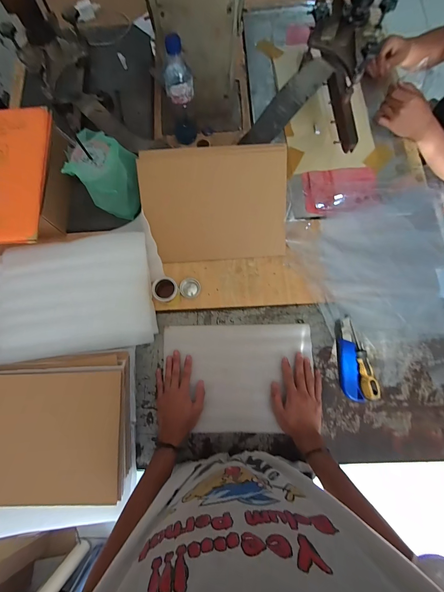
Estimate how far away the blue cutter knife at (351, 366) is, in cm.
55.8
